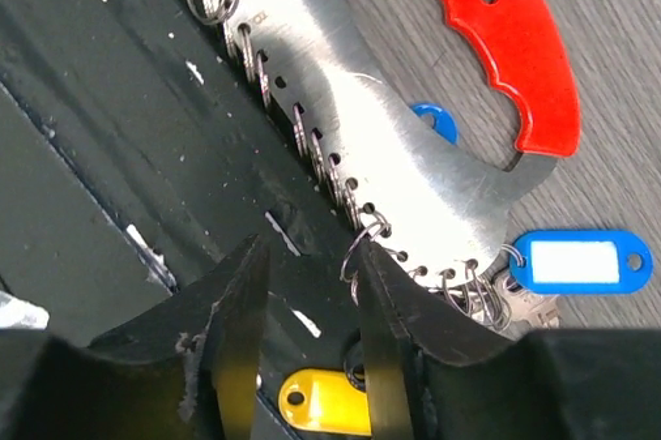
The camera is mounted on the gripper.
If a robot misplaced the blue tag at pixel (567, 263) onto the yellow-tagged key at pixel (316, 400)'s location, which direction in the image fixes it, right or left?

right

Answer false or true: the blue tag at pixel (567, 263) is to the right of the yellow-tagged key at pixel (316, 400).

true

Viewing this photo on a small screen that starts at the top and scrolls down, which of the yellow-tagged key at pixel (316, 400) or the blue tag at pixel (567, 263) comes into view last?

the yellow-tagged key

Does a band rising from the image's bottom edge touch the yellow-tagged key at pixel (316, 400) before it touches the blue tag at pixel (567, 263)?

yes

